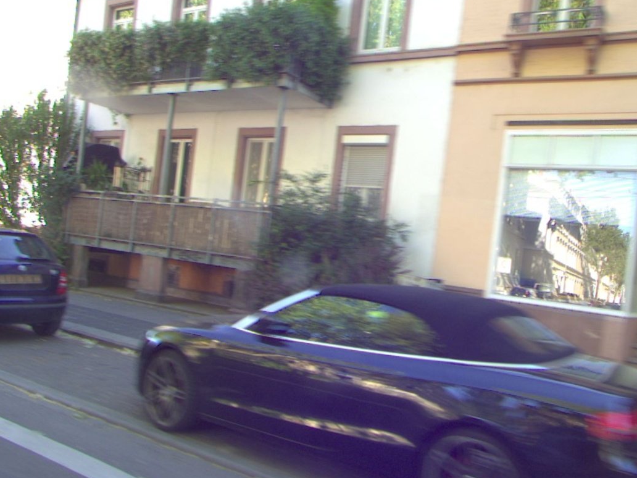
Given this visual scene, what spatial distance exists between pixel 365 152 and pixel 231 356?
7.61 meters

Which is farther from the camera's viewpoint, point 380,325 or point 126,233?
point 126,233

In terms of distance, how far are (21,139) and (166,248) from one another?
5840 millimetres

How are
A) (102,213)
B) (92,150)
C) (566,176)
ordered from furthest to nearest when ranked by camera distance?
(92,150) → (102,213) → (566,176)

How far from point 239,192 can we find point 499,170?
593 cm

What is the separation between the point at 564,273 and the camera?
10239 millimetres

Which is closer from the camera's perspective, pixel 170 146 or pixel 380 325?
pixel 380 325

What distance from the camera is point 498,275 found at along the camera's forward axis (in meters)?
10.1

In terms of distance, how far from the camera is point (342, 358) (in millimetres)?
4211

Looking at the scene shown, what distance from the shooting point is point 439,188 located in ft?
35.2

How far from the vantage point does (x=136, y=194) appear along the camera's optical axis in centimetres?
1539

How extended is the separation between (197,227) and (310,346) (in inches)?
323

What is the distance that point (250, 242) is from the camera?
11.2 metres

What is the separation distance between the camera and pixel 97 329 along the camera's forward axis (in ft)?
31.5

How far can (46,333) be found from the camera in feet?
29.2

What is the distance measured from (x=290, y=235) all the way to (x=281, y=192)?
2092 millimetres

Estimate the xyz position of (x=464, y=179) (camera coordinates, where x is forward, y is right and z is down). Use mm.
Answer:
(10456, 2532, -992)

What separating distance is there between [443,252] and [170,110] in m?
6.39

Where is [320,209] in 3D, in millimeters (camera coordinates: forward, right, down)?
(10552, 44, -476)

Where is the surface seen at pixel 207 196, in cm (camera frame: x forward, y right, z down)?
(1416, -251, -91)

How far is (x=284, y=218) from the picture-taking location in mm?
10717

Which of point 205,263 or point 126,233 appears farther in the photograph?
point 126,233

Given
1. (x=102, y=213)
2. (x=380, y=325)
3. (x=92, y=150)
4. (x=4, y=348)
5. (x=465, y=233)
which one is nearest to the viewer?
(x=380, y=325)
